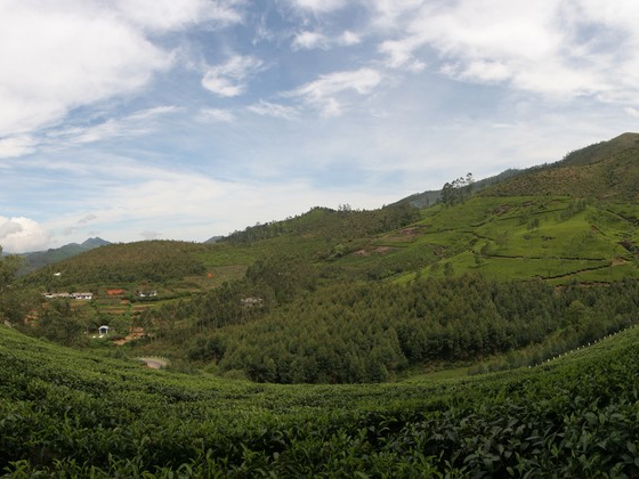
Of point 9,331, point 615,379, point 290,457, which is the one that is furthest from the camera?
point 9,331

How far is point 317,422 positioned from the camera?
6.52 meters

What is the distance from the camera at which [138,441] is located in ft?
17.1

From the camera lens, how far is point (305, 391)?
62.7 feet

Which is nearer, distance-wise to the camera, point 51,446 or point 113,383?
point 51,446

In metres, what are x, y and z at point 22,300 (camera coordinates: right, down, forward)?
(-27.53, 5.61, 50.38)

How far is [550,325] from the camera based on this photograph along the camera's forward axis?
58.9 metres

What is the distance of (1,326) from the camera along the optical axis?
3759 centimetres

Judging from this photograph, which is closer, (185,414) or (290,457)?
(290,457)

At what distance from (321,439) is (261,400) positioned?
31.0 feet

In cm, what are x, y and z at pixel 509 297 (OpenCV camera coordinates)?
(1850, 591, 6474)

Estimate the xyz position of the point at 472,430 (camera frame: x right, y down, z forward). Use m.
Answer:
(1.36, 1.81, 5.91)

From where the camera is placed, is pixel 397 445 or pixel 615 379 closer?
pixel 397 445

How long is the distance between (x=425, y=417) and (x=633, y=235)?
90.7m

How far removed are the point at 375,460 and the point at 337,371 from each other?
50.2 meters

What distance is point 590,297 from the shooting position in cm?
6282

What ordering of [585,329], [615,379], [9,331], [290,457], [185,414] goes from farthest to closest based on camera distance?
[585,329], [9,331], [185,414], [615,379], [290,457]

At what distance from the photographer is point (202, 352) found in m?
61.8

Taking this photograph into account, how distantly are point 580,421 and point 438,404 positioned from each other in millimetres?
2069

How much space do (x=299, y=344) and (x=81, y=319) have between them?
74.2 ft

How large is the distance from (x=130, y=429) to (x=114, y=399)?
4653 mm

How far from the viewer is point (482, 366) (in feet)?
163

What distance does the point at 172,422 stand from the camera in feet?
22.5
